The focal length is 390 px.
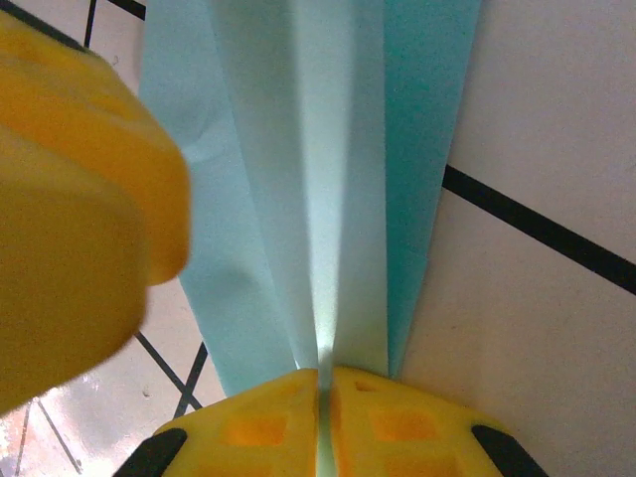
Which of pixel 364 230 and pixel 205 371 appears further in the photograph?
pixel 205 371

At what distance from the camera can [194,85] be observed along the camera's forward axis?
106mm

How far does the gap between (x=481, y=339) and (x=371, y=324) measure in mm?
22

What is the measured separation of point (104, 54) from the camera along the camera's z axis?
0.13 m

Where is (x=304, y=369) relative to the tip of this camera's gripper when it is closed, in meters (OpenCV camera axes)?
(-0.005, -0.006, -0.006)

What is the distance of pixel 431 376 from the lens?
80 mm

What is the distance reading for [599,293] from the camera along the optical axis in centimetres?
6.3

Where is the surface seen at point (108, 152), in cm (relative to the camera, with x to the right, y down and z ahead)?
(-2.2, -0.9, 4.1)

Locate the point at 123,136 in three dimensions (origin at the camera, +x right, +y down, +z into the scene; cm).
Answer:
(-2.0, -1.1, 4.1)

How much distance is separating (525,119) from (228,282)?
0.08m

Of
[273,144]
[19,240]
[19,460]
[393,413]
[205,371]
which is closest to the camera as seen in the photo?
[19,240]

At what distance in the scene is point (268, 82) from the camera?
0.09 meters

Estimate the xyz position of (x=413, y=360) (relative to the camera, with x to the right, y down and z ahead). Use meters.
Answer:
(0.020, 0.025, 0.082)

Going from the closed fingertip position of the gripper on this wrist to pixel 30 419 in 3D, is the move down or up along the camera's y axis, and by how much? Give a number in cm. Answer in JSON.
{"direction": "down", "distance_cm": 6.4}

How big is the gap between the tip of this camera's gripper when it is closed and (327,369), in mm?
8

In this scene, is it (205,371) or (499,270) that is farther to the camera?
(205,371)

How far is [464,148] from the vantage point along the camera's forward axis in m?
0.07

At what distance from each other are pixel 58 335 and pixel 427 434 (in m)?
0.06

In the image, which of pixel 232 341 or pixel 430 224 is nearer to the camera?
pixel 430 224

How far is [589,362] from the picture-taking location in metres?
0.06

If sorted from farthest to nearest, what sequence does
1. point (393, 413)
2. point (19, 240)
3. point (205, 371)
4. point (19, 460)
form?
1. point (19, 460)
2. point (205, 371)
3. point (393, 413)
4. point (19, 240)

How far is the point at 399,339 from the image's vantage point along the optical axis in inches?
3.22

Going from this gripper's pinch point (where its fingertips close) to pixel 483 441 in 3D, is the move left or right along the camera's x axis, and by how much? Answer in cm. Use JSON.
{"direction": "right", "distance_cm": 2.3}

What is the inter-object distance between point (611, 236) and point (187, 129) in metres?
0.10

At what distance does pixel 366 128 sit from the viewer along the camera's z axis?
0.08 m

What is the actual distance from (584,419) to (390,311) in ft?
0.12

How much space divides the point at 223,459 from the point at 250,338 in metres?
0.05
